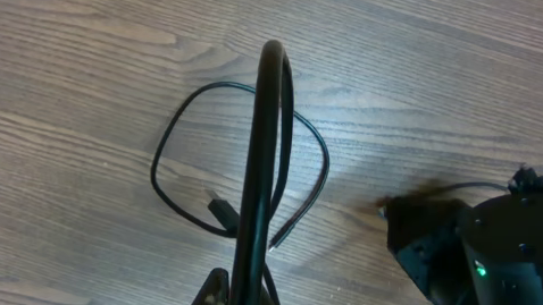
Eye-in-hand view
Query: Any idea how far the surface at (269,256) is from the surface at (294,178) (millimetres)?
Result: The distance is about 85 mm.
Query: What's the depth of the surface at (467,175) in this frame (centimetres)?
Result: 40.7 cm or so.
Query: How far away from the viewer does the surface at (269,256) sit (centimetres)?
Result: Its depth is about 38.0 cm.
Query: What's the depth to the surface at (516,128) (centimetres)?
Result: It's 41.3 cm away.
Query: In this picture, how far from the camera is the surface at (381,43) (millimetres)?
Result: I'd say 394 mm.
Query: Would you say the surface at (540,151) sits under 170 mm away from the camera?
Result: no
